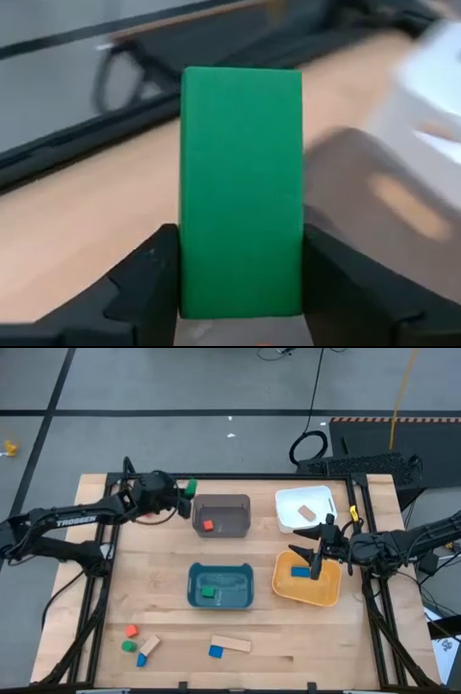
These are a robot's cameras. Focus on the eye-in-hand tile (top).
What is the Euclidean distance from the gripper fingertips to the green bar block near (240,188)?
Close to 2.5 cm.
